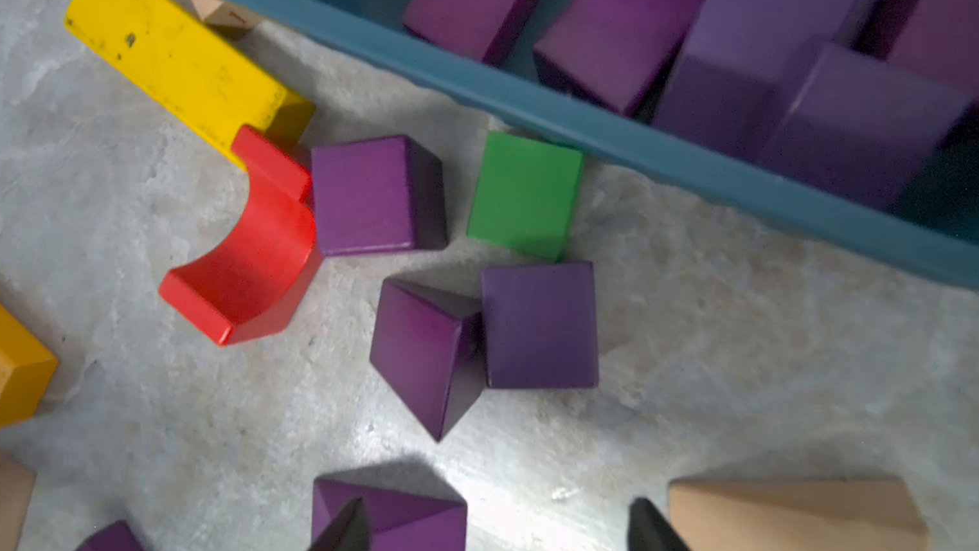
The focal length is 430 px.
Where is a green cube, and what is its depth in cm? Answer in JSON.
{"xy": [524, 192], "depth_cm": 11.9}
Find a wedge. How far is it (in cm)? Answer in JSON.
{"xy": [540, 324], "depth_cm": 11.1}
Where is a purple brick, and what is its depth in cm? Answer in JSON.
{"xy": [418, 549], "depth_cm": 13.0}
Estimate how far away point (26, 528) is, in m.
0.168
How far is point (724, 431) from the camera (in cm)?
12.5
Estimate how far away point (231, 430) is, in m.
0.152
